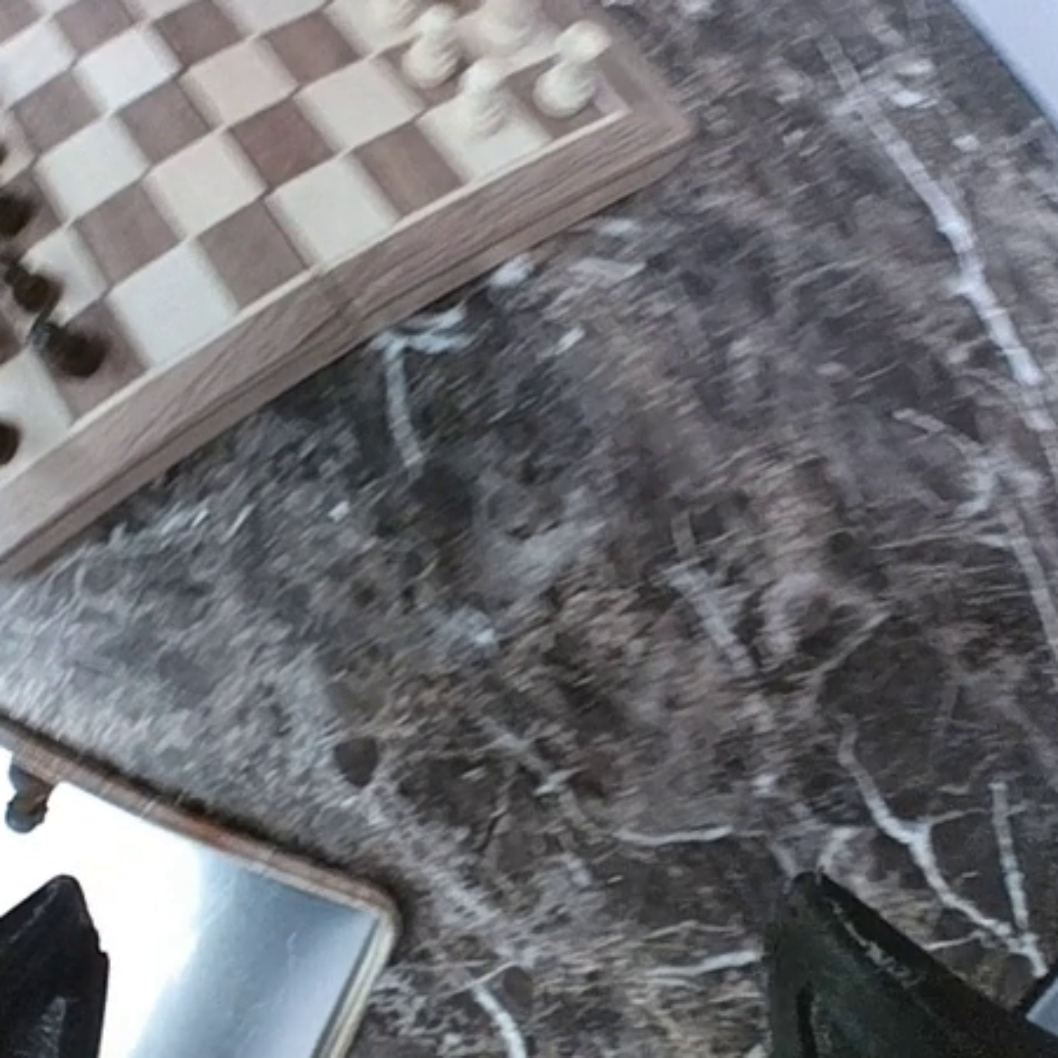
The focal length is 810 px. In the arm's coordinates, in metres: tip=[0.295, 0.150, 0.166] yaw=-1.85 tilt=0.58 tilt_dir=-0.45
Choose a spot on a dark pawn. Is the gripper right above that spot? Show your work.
Dark pawn: pixel (71, 353)
Spot straight below the gripper: (384, 752)
Offset right in the image ≈ -0.093 m
Offset up in the image ≈ 0.117 m
Image right, in the arm's axes = (cos(yaw), sin(yaw)) = (cos(-1.85), sin(-1.85)) = (-0.276, -0.961)
Image up, in the arm's axes = (-sin(yaw), cos(yaw)) = (0.961, -0.276)
Move = offset right × image right + offset up × image up = -0.093 × (-0.276, -0.961) + 0.117 × (0.961, -0.276) = (0.138, 0.057) m
Target = tip + move = (0.295, 0.150) + (0.138, 0.057) = (0.433, 0.207) m
Distance to move = √(0.138² + 0.057²) = 0.149 m
Lined up (within 0.02 m)? 0.149 ≥ 0.02, so no
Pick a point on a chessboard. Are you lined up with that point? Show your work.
Chessboard: pixel (249, 188)
Spot straight below the gripper: (384, 752)
Offset right in the image ≈ -0.044 m
Offset up in the image ≈ 0.175 m
Image right, in the arm's axes = (cos(yaw), sin(yaw)) = (cos(-1.85), sin(-1.85)) = (-0.276, -0.961)
Image up, in the arm's axes = (-sin(yaw), cos(yaw)) = (0.961, -0.276)
Move = offset right × image right + offset up × image up = -0.044 × (-0.276, -0.961) + 0.175 × (0.961, -0.276) = (0.180, -0.006) m
Target = tip + move = (0.295, 0.150) + (0.180, -0.006) = (0.475, 0.144) m
Distance to move = √(0.180² + (-0.006)²) = 0.180 m
Lined up (within 0.02 m)? 0.180 ≥ 0.02, so no
